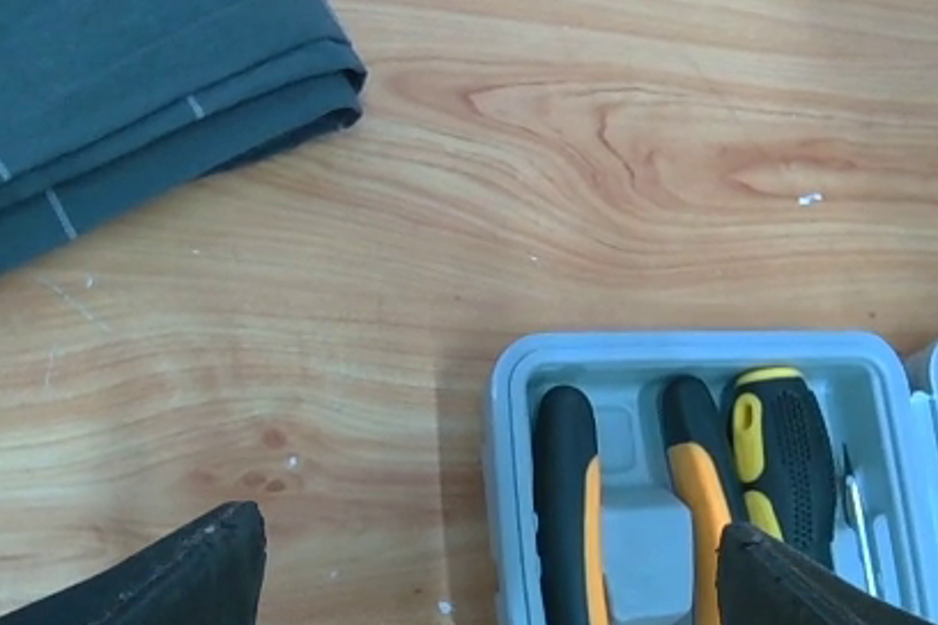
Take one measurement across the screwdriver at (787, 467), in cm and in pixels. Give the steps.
True size: about 2.6 cm
Endpoints: (738, 474), (834, 462)
Size in pixels = sqrt((834 - 738)^2 + (474 - 462)^2) = 97 px
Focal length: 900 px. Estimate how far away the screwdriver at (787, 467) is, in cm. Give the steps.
Depth = focal length * true size / size in pixels = 900 * 2.6 / 97 = 24.1 cm
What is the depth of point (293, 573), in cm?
21.0
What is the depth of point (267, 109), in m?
0.203
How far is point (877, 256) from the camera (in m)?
0.281
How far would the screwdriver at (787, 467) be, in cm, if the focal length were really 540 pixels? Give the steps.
Depth = focal length * true size / size in pixels = 540 * 2.6 / 97 = 14.5 cm
